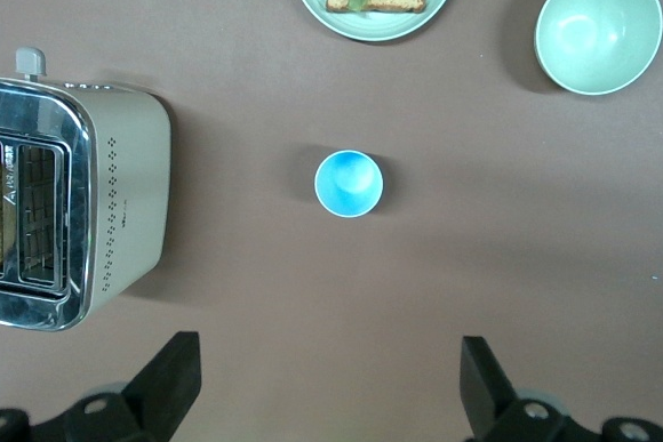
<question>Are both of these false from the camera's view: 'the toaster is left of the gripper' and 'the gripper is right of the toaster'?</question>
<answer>No</answer>
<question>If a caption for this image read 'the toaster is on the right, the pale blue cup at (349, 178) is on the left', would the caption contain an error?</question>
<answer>Yes</answer>
